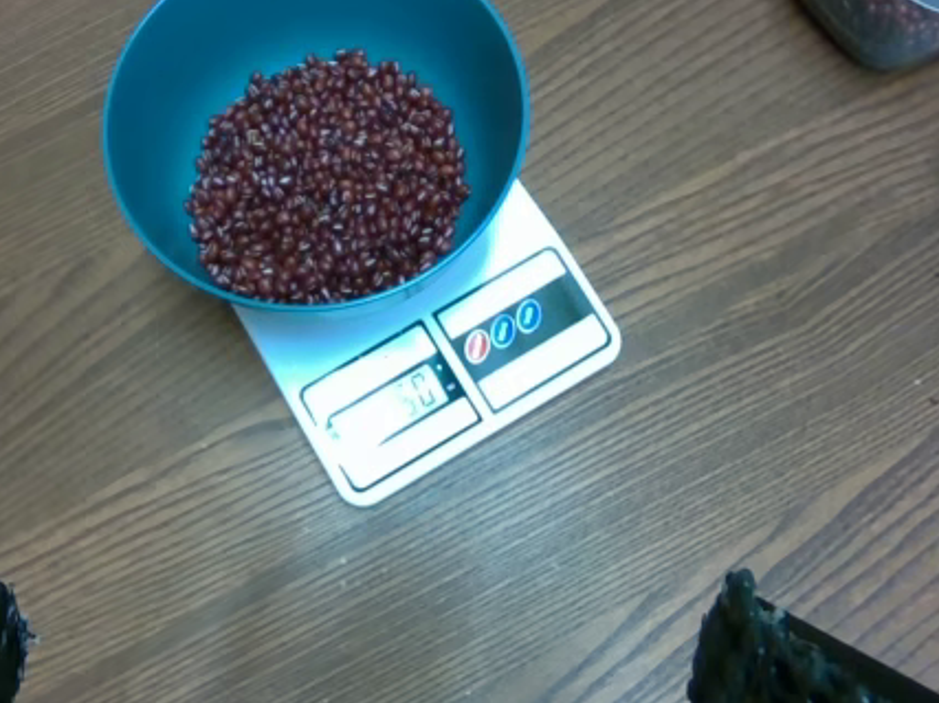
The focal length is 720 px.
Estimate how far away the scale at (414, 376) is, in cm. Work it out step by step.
True size ≈ 15.2 cm
Opposite edges: (293, 414), (568, 253)
Size in pixels = √((568 − 293)² + (414 − 253)²) = 319 px
Distance from the camera = focal length × true size / size in pixels = 720 × 15.2 / 319 = 34.3 cm
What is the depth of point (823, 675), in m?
0.072
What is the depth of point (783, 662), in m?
0.077
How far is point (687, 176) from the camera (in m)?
0.372
